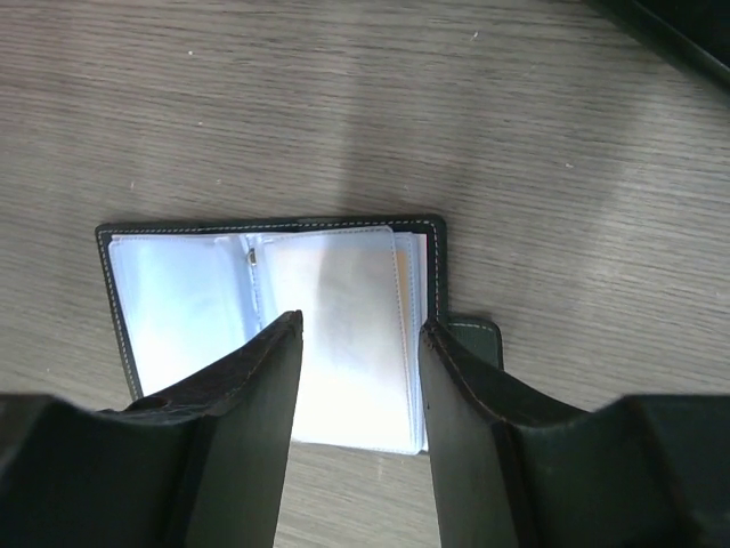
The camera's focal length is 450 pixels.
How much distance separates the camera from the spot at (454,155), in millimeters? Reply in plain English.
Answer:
Along the camera's viewing axis, the spot at (454,155) is 158 mm out.
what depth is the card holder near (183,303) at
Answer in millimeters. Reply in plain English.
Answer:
Seen from the camera, the card holder near (183,303) lies at a depth of 199 mm.
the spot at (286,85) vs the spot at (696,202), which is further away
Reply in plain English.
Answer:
Of the pair the spot at (286,85) and the spot at (696,202), the one farther out is the spot at (286,85).
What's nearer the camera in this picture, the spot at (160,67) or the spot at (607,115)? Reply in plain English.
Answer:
Between the spot at (160,67) and the spot at (607,115), the one closer to the camera is the spot at (607,115).
